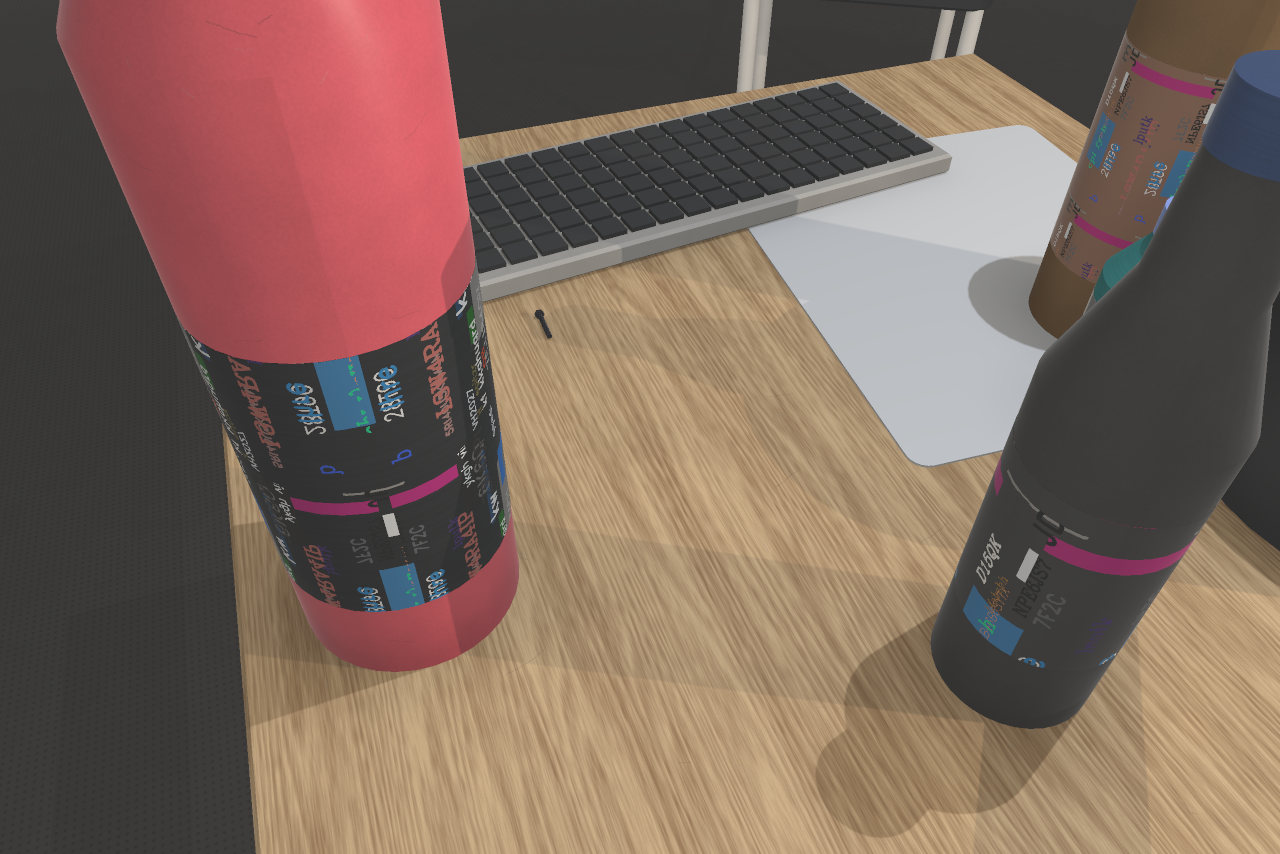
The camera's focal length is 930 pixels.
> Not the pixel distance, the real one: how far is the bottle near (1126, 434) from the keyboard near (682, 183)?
Just about 387mm.
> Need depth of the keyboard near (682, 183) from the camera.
Estimated at 585mm.
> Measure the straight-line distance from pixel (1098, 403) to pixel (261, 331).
~222mm
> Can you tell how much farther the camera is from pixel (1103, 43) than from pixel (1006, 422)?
About 2093mm further away.
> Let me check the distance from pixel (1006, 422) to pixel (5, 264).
About 1939mm apart.
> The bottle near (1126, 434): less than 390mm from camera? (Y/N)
Y
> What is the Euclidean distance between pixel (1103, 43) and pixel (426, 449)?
I'd say 2834mm.
